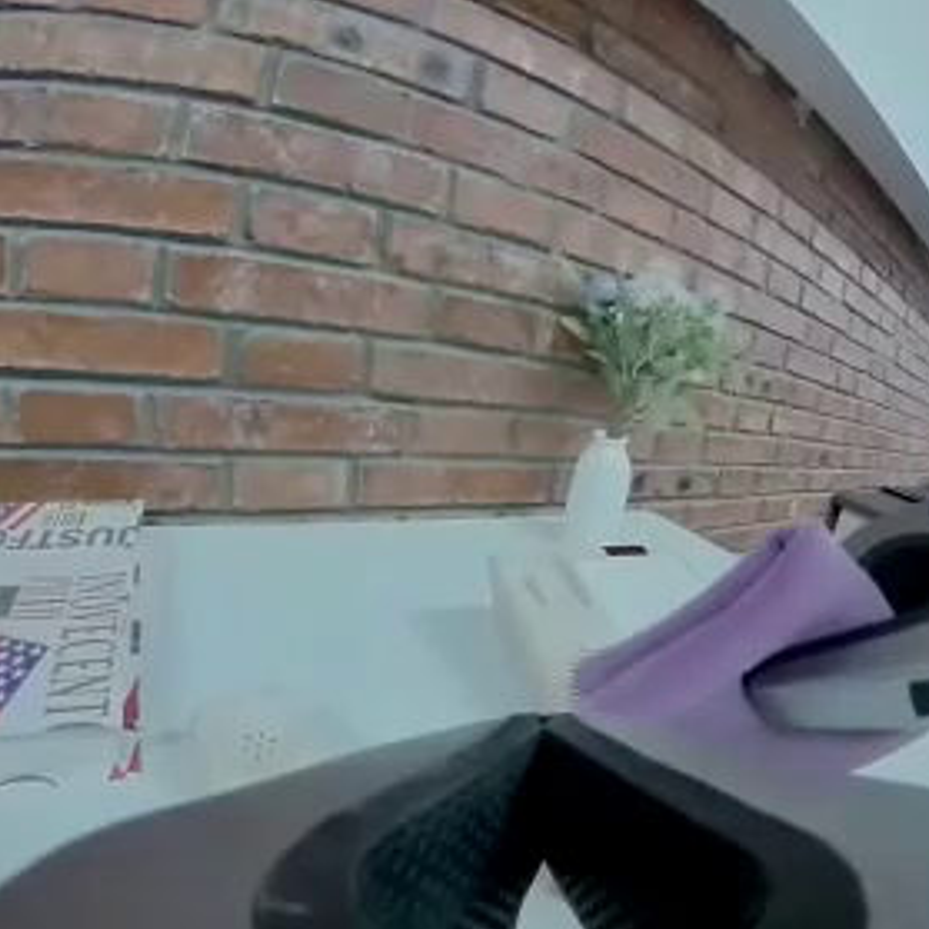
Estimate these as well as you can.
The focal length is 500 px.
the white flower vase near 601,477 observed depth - 51.8cm.
